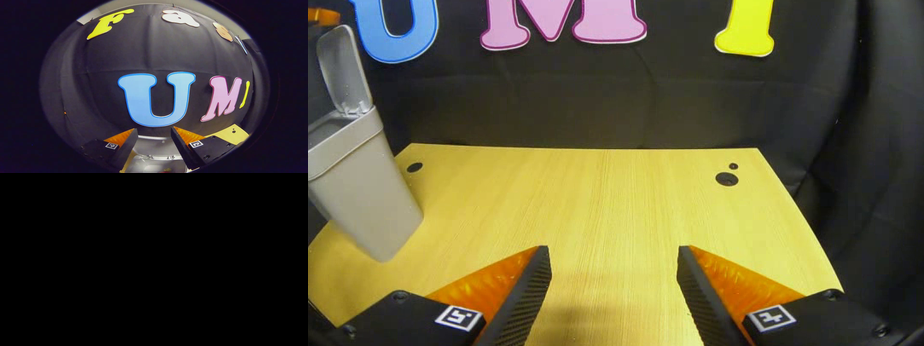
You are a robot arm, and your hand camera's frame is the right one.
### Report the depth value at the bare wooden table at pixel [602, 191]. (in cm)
About 56.4 centimetres

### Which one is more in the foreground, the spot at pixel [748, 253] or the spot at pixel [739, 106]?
The spot at pixel [748, 253]

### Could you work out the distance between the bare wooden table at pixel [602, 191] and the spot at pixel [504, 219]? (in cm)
About 21.0 centimetres

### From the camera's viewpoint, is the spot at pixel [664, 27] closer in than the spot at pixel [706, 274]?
Nope

